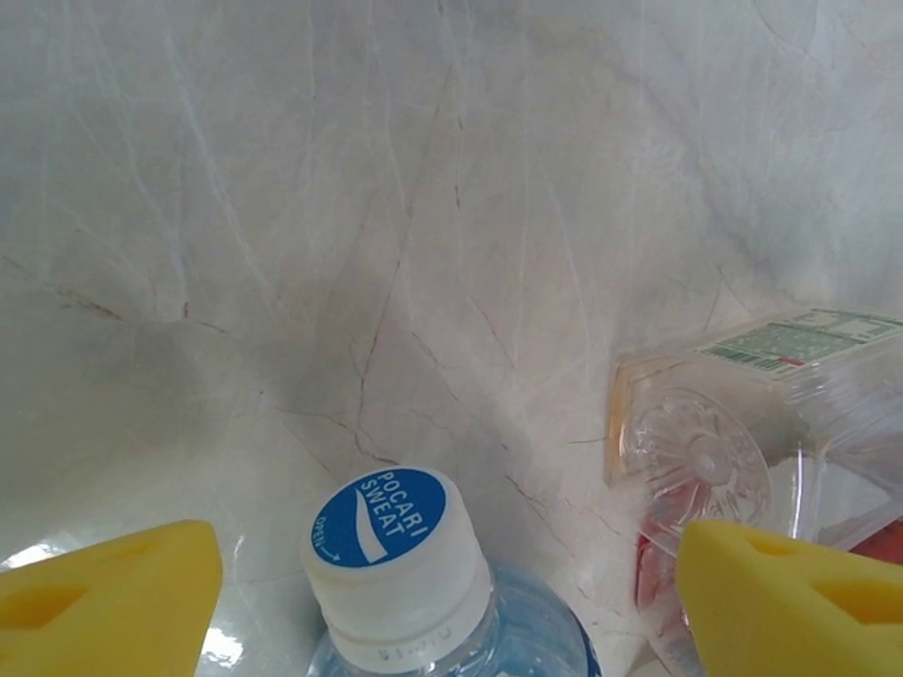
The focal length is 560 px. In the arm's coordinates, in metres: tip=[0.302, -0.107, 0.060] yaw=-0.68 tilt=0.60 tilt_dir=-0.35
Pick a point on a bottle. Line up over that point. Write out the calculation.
Bottle: pixel (402, 578)
Where the gripper would land: (448, 549)
Gap right in the image ≈ -0.010 m
Gap up in the image ≈ 0.000 m
Image right, in the arm's axes = (cos(yaw), sin(yaw)) = (cos(-0.68), sin(-0.68)) = (0.778, -0.629)
Image up, in the arm's axes = (-sin(yaw), cos(yaw)) = (0.629, 0.778)
Move = gap right × image right + gap up × image up = -0.010 × (0.778, -0.629) + 0.000 × (0.629, 0.778) = (-0.008, 0.006) m
Goal = tip + move = (0.302, -0.107) + (-0.008, 0.006) = (0.294, -0.101) m
Distance to move = √((-0.008)² + 0.006²) = 0.010 m
Lined up before the move (within 0.02 m)? 0.010 < 0.02, so yes
